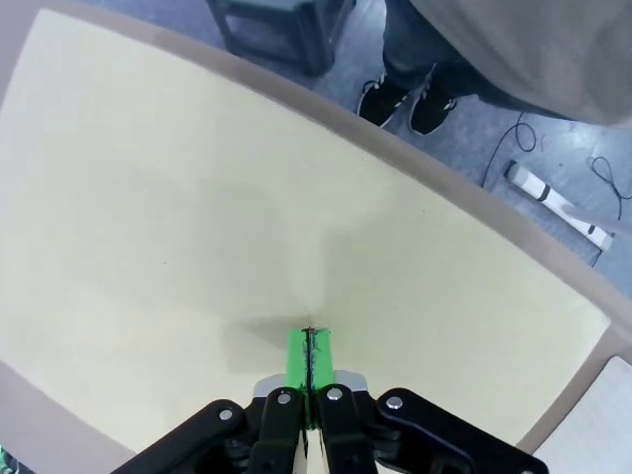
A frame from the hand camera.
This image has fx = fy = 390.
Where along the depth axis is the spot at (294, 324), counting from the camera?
16.3 cm.
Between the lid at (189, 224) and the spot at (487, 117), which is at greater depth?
The spot at (487, 117).
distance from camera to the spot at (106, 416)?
18.5 cm.
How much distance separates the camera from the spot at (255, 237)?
15.4 cm.
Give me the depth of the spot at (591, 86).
22.5 cm.
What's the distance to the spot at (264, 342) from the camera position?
16.6 cm.
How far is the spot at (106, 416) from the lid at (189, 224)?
13.4 cm.
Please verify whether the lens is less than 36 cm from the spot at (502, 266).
Yes.
